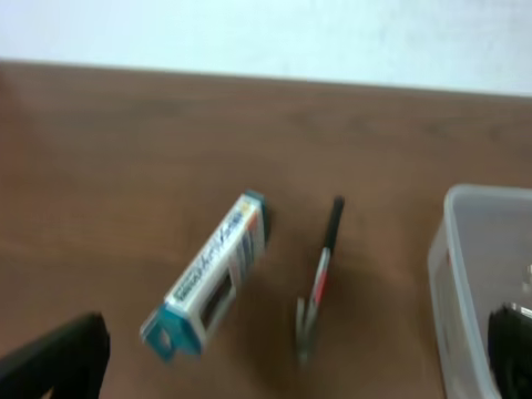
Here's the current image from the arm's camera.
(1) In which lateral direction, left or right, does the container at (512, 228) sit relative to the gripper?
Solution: right
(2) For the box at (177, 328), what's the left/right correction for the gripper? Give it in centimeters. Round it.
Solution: left: 10
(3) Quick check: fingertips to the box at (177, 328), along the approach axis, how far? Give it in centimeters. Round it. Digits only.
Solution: 13
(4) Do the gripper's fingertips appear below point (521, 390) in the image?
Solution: no
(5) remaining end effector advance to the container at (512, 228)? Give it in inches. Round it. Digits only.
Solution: 9
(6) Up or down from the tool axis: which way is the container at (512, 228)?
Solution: down
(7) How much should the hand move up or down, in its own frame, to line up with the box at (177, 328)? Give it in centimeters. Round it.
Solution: down: 13
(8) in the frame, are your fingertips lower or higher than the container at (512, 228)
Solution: lower
